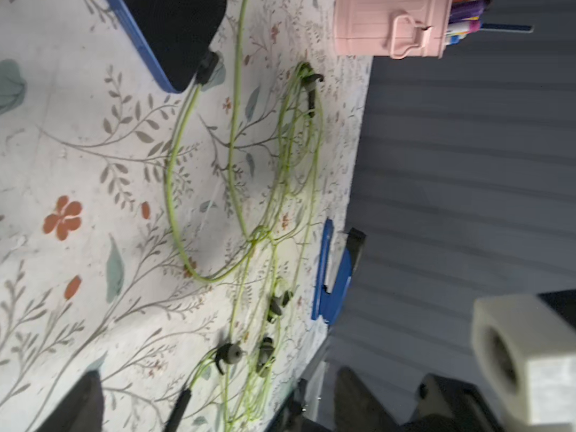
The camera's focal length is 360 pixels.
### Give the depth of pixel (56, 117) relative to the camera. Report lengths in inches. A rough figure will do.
4 inches

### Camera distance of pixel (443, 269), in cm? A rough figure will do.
76 centimetres

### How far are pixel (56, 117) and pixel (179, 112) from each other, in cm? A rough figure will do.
7 centimetres

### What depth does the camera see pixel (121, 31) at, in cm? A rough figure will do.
13 centimetres

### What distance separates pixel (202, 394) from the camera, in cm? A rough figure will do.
28 centimetres

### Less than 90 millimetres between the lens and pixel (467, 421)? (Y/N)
N

